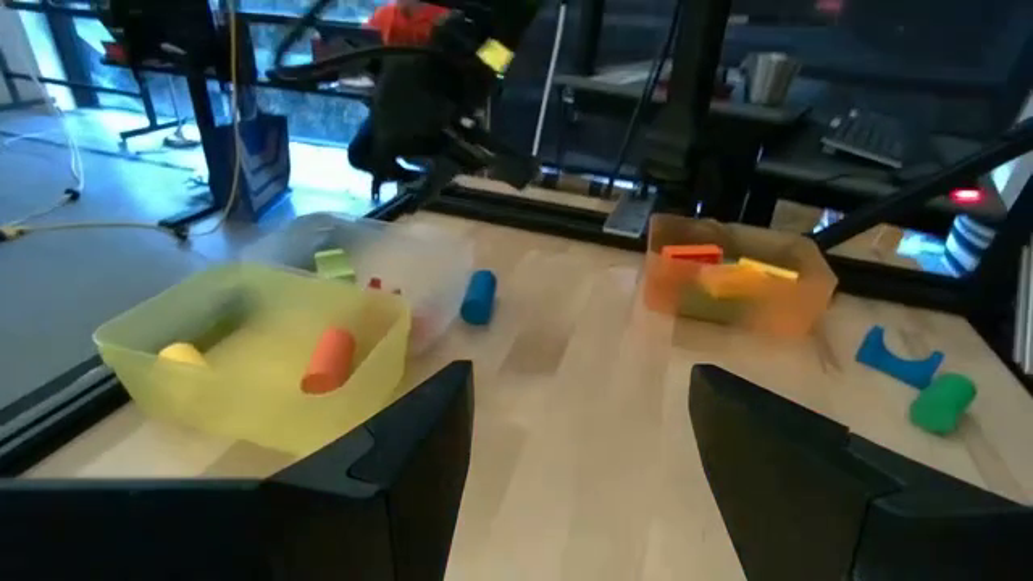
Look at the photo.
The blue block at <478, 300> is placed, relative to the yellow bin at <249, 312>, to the right in this shot.
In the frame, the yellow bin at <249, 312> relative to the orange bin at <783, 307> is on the left.
